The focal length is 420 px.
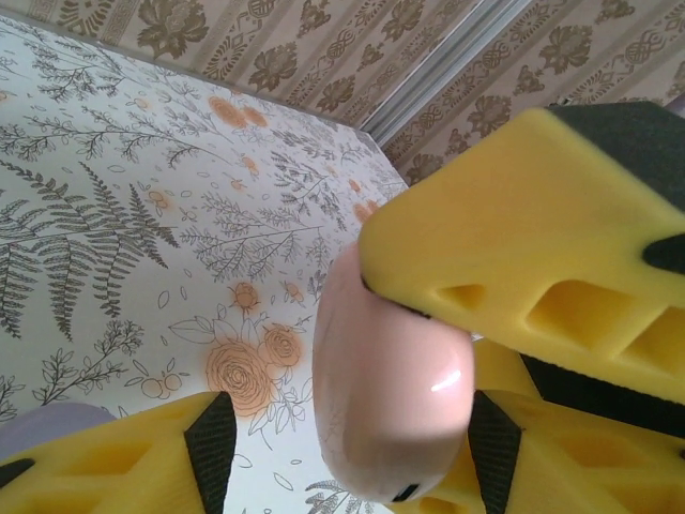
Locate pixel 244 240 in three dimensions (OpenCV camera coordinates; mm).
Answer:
(-72, -12, 297)

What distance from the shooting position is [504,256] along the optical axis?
0.164ft

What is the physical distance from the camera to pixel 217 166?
32.8cm

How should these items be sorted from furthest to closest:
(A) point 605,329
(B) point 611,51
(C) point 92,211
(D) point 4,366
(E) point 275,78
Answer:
1. (B) point 611,51
2. (E) point 275,78
3. (C) point 92,211
4. (D) point 4,366
5. (A) point 605,329

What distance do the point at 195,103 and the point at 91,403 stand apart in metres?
0.276

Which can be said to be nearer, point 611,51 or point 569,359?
point 569,359

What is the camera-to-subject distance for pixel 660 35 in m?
0.543

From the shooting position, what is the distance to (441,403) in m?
0.059

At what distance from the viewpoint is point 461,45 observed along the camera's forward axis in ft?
2.126

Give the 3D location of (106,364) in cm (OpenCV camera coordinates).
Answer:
(-10.4, 4.6, 18.0)

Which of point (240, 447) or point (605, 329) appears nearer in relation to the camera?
point (605, 329)

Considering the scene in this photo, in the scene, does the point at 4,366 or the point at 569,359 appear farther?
the point at 4,366

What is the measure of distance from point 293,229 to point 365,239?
29.4 centimetres

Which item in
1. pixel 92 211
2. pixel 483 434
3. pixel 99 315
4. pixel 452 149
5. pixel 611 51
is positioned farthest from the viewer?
pixel 452 149

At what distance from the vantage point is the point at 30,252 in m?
0.185

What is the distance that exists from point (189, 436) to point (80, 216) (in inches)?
7.38

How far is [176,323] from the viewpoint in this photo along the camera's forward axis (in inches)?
8.53

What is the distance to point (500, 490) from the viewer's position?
7.8 cm

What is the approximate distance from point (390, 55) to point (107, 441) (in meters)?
0.634

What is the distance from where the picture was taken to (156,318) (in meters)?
0.211

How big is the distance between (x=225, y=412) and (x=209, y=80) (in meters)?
0.426

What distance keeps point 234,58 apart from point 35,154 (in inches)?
11.25

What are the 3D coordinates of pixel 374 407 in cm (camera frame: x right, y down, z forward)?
(0.4, 2.2, 6.0)
